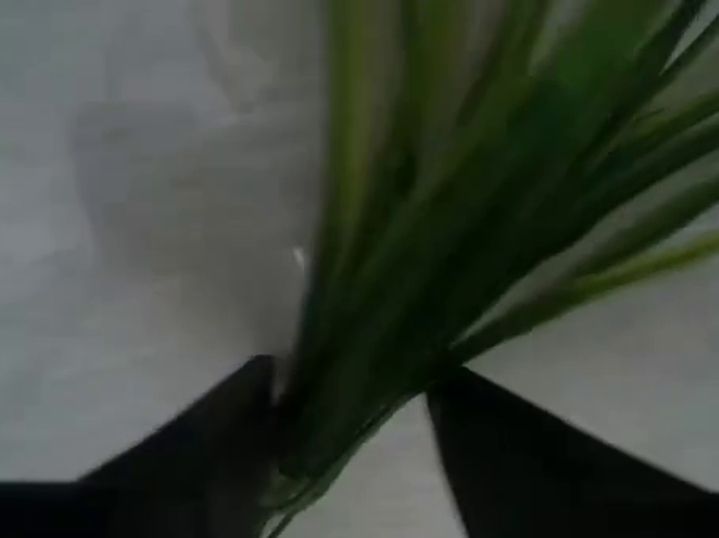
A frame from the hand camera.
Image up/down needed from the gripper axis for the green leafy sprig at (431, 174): up
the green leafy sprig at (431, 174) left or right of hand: right
